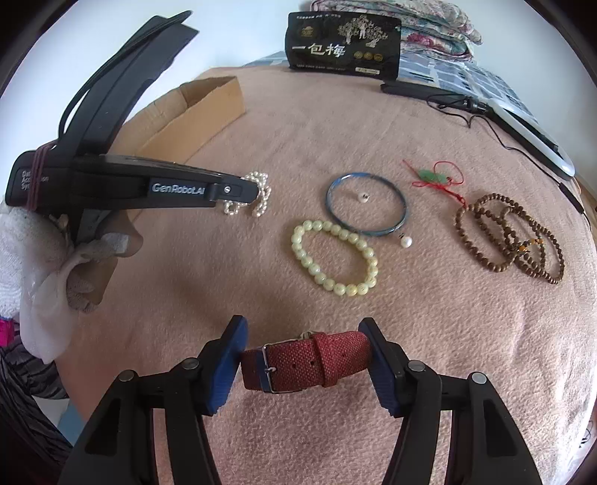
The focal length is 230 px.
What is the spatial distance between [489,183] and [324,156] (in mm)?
193

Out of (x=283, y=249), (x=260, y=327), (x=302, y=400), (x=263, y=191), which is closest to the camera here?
(x=302, y=400)

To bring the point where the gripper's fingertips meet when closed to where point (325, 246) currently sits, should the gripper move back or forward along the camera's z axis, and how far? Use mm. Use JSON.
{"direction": "forward", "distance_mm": 39}

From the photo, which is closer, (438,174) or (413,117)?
(438,174)

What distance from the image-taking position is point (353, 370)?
0.278 feet

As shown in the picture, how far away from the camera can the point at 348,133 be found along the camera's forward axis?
0.773ft

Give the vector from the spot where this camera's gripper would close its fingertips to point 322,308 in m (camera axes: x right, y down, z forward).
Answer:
(0.014, -0.004, 0.017)

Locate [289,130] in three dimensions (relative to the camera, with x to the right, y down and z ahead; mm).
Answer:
(-13, -159, 251)

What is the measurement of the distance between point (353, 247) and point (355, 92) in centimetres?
30.4

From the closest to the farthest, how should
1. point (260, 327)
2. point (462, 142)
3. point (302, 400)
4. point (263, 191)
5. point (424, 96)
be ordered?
point (302, 400) → point (260, 327) → point (263, 191) → point (462, 142) → point (424, 96)

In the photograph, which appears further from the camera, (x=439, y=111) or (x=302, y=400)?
(x=439, y=111)

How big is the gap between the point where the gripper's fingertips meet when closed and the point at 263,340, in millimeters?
31

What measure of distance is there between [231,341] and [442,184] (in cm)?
21.9

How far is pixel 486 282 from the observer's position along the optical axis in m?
0.136

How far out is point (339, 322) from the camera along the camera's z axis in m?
0.141

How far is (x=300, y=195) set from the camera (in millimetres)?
194

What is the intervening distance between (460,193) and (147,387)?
26.9 cm

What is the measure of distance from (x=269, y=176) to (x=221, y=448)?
0.233 meters

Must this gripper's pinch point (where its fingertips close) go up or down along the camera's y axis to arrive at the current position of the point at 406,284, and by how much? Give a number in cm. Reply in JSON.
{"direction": "up", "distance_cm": 1.9}

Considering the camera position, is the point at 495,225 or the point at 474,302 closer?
the point at 474,302

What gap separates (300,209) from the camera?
187mm

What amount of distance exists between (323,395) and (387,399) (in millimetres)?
62

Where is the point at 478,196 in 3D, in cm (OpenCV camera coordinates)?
(18.2, -6.3, 17.5)

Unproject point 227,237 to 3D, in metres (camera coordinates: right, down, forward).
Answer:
(-0.059, -0.018, 0.182)

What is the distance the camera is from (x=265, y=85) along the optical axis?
1.148 ft

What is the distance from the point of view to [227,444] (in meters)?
0.109

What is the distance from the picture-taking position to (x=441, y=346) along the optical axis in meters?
0.123
